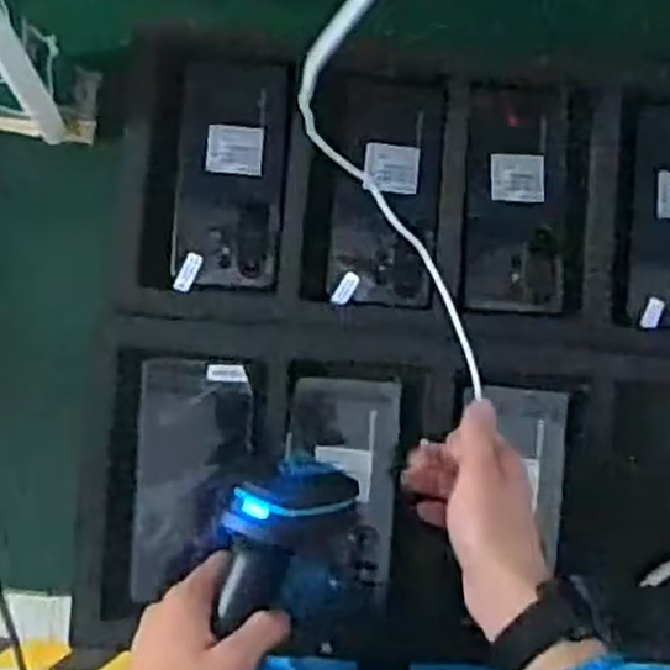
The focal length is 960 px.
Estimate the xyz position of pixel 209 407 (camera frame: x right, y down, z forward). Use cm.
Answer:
(-8.8, 5.1, 67.2)

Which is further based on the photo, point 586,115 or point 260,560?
point 586,115

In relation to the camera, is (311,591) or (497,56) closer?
(311,591)

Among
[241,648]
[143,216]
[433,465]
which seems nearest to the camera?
[241,648]

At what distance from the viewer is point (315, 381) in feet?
2.230

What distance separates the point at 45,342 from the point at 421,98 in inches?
12.94

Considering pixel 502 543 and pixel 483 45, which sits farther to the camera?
pixel 483 45

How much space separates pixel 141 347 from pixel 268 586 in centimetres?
20.2

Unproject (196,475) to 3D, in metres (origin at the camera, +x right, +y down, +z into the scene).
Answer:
(-0.095, 0.097, 0.667)

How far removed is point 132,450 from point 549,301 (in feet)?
1.065

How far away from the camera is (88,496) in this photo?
658 mm

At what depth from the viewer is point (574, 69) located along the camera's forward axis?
2.389 ft

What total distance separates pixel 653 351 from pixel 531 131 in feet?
0.623

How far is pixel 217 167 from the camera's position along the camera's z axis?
0.719 m

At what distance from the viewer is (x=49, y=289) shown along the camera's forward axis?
0.677m

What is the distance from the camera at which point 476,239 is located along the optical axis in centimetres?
73.1

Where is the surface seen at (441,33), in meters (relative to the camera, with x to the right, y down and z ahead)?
(0.079, -0.225, 0.718)

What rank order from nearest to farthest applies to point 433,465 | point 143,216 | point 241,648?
point 241,648 → point 433,465 → point 143,216

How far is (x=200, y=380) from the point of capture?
674 millimetres

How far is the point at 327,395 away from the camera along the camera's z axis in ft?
2.230

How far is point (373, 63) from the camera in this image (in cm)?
72.4

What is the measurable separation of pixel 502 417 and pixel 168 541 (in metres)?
0.249

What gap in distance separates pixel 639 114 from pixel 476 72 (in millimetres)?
133
